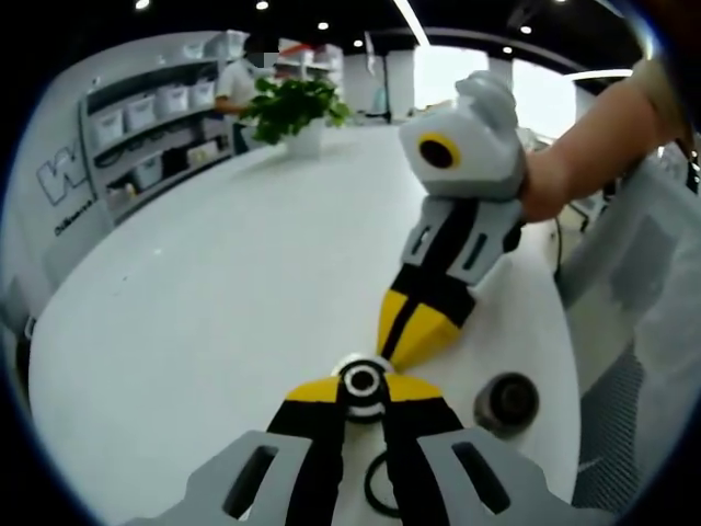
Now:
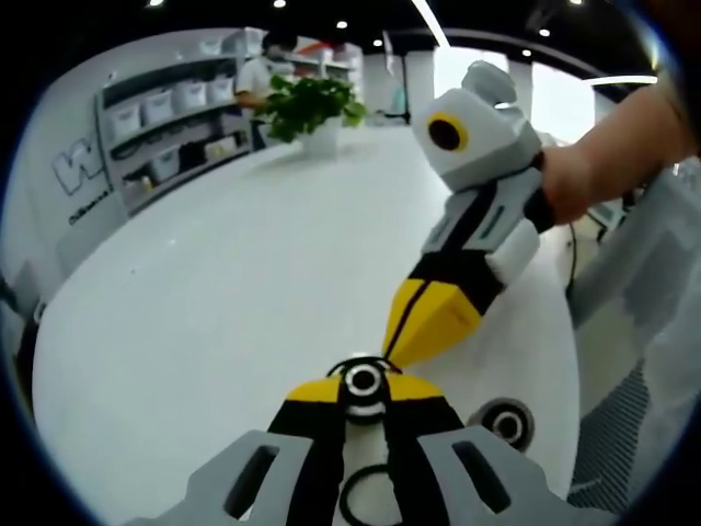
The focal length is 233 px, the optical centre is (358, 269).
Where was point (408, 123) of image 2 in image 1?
[389, 122]
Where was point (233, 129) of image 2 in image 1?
[215, 134]
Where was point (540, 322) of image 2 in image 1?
[531, 306]
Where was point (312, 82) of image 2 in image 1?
[297, 84]
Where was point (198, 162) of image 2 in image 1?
[181, 168]
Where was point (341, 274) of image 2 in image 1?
[338, 270]
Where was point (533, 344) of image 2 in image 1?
[527, 326]
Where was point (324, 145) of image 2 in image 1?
[308, 146]
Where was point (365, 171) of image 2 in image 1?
[351, 171]
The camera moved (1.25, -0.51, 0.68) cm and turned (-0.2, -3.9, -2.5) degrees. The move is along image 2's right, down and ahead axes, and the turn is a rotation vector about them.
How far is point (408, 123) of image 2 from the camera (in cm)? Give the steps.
Match in image 1: (389, 122)
Lens distortion: too large to triangulate
Depth: about 172.2 cm
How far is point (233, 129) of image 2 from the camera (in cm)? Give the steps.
Match in image 1: (215, 134)
Lens distortion: too large to triangulate
Depth: about 209.3 cm
